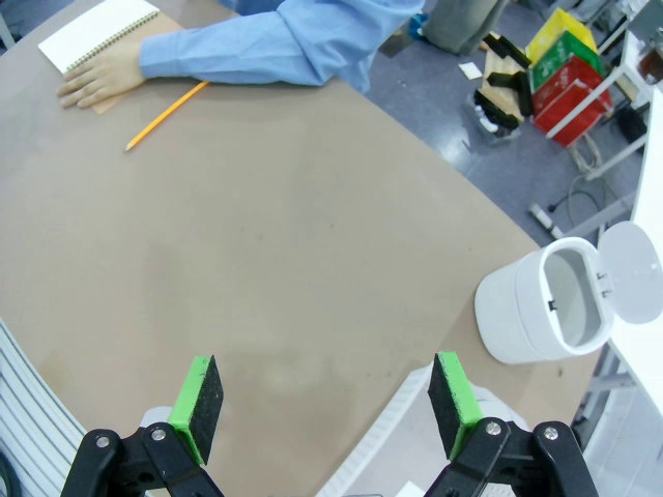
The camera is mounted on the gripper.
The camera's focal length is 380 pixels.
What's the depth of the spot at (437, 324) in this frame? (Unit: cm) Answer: About 45.9 cm
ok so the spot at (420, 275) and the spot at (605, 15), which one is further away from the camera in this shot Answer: The spot at (605, 15)
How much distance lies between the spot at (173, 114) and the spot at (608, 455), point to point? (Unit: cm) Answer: About 193.0 cm
